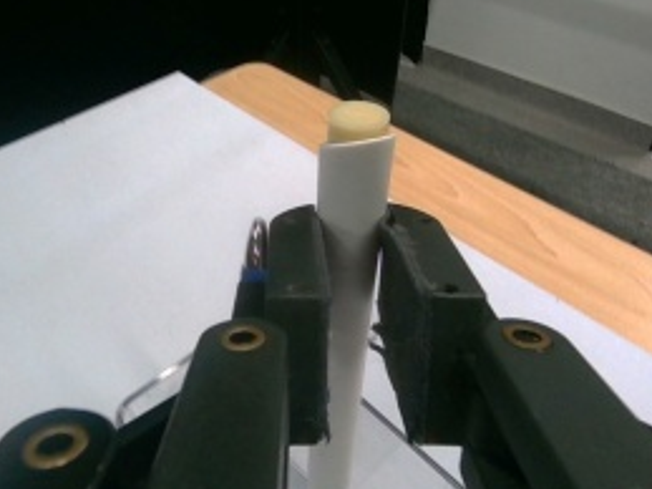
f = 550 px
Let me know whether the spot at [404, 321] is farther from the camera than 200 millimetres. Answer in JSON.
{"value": false}
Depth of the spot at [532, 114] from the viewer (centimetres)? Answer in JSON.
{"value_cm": 168}
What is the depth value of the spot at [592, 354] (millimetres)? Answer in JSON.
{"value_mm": 306}
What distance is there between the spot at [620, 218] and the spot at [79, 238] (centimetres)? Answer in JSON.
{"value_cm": 133}
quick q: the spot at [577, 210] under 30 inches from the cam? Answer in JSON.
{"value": false}
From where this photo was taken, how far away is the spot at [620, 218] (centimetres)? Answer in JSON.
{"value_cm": 136}
